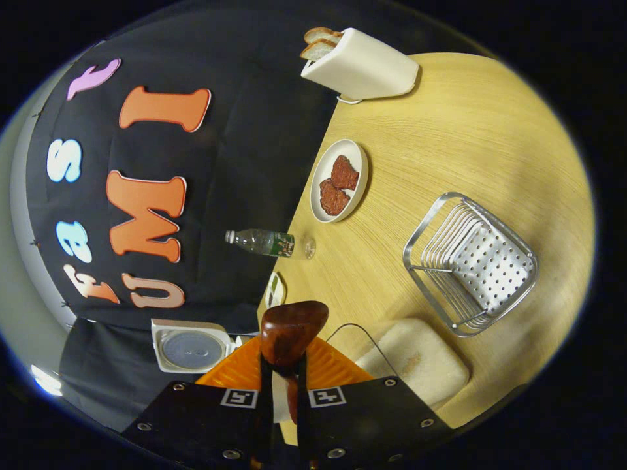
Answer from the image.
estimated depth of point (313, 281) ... 532mm
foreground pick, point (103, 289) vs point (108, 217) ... point (108, 217)
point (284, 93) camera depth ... 490mm
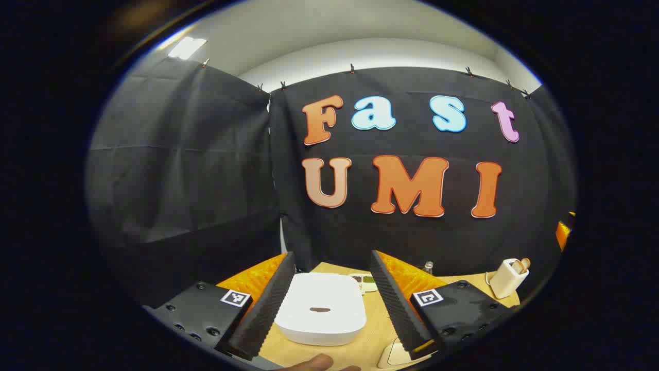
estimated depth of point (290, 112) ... 1124mm
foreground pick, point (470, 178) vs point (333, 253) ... point (470, 178)
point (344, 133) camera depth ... 906mm
